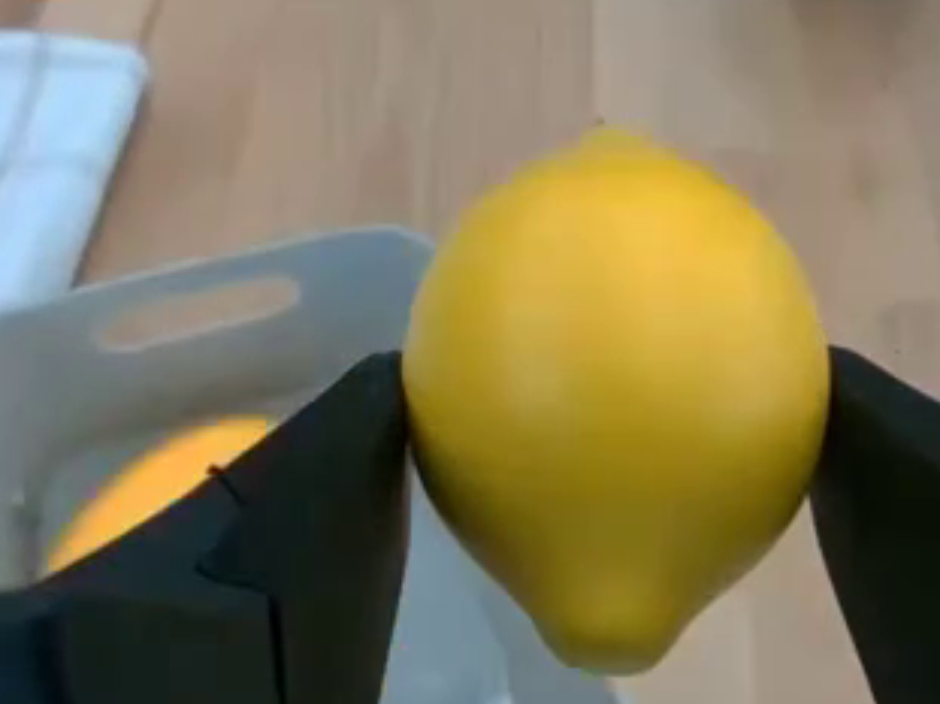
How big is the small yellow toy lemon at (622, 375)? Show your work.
Actual size ≈ 4.1 cm
Endpoints: (459, 539), (771, 227)
Size in the image = √((771 - 459)² + (539 - 227)²) = 441 px
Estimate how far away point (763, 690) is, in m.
0.292
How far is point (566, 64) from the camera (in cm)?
42.6
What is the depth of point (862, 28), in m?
0.464
